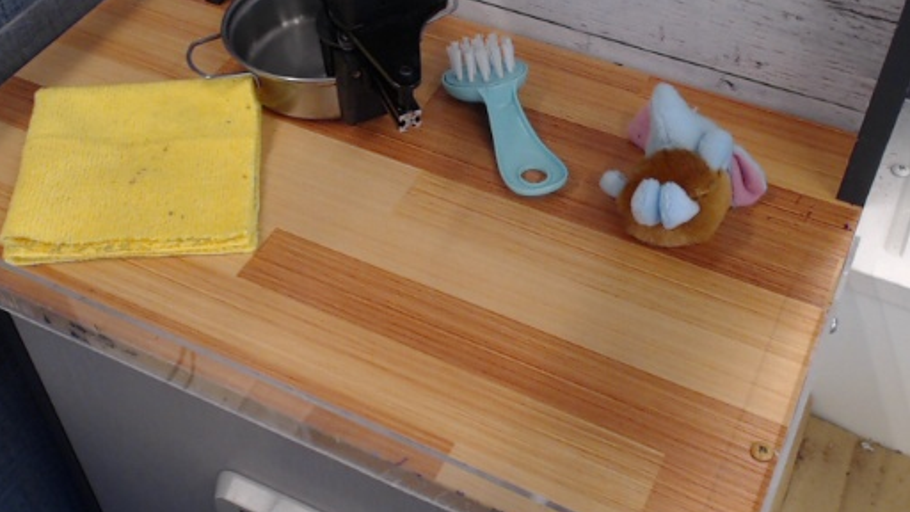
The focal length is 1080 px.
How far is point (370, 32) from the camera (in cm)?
44.9
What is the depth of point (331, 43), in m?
0.481
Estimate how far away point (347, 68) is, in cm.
45.9
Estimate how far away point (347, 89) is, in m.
0.472
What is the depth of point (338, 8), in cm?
45.1
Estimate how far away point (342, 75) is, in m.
0.472
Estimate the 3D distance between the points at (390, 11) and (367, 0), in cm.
1.4
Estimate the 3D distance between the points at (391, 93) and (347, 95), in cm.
3.1
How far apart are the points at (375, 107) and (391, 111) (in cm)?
4.5
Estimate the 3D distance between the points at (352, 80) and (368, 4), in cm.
3.7
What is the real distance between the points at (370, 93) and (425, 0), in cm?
4.8
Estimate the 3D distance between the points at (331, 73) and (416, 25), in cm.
6.2
